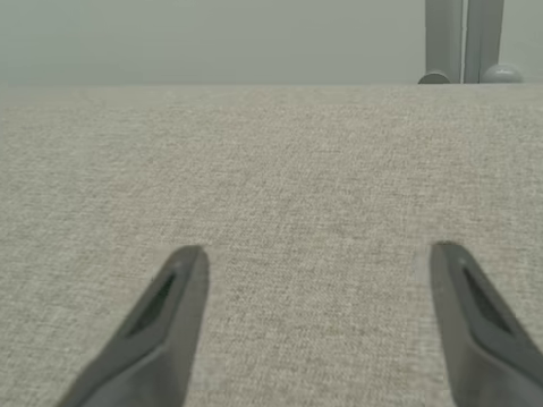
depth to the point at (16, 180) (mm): 259
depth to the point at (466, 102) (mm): 276
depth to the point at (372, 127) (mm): 259
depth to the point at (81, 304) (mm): 184
